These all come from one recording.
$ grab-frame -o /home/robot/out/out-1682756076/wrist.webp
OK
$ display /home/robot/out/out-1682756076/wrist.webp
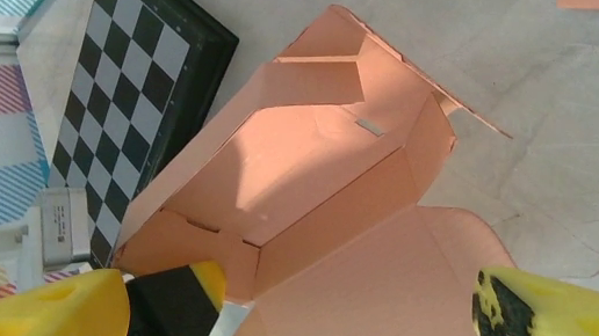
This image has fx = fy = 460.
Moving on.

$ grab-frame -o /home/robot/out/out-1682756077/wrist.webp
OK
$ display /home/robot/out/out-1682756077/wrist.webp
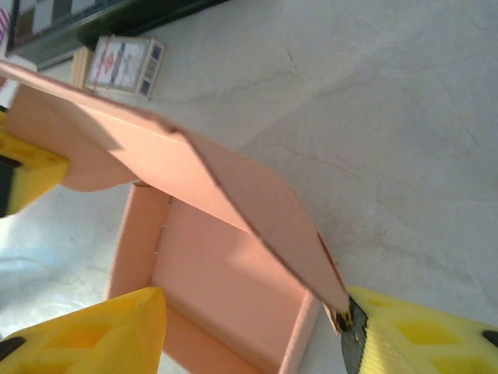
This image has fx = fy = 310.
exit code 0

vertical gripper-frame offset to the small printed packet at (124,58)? up by 53mm
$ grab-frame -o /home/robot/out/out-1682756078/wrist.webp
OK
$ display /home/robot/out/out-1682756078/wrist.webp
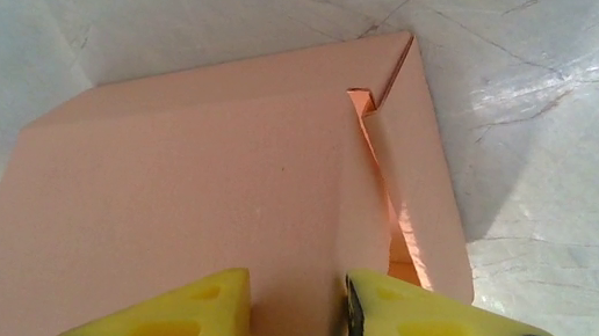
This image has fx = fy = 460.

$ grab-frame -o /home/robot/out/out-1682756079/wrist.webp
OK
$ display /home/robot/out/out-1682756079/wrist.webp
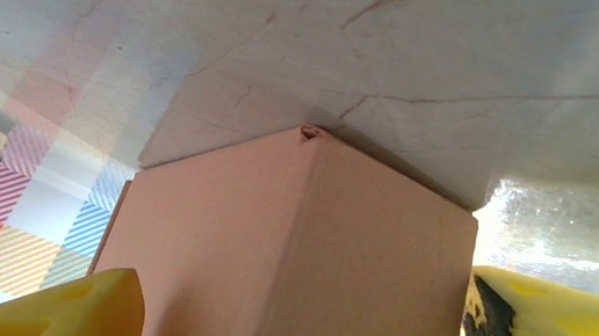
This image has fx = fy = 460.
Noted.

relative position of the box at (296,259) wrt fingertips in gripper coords left by 1mm / up by 26mm / back by 18mm
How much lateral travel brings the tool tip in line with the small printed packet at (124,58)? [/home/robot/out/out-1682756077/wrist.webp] left by 129mm
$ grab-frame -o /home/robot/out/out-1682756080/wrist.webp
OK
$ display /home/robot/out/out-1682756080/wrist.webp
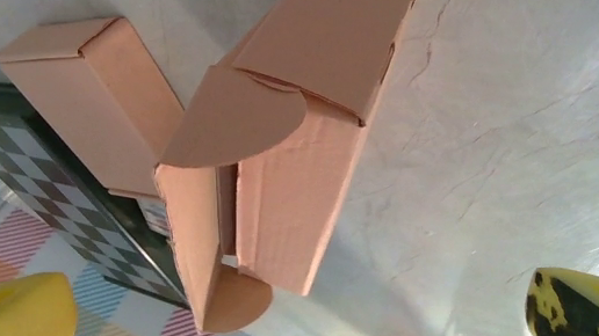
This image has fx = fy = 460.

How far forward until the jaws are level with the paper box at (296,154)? 61mm
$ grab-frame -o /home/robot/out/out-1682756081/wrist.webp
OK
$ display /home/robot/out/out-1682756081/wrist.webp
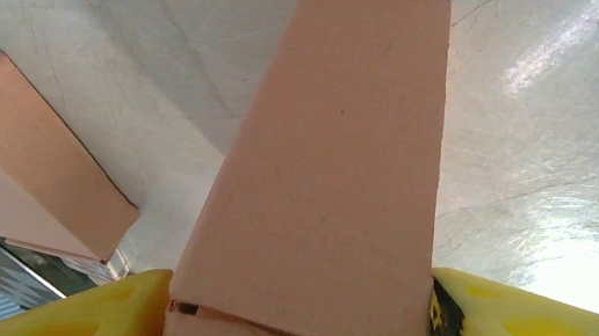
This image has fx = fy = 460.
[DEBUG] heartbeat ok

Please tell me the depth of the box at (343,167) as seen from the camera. 89mm
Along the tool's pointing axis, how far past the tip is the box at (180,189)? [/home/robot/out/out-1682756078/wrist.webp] 33mm
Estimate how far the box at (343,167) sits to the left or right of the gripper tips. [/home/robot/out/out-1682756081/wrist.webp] right by 9mm
